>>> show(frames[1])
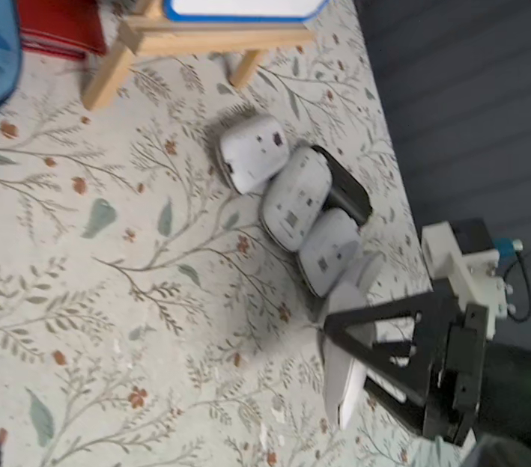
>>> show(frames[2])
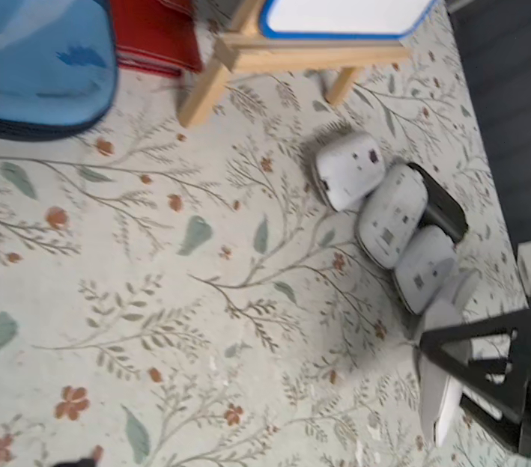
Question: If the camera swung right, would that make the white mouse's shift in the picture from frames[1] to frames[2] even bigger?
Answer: No.

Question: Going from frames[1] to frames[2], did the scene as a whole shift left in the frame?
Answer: No.

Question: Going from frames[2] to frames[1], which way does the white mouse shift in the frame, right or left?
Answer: Left.

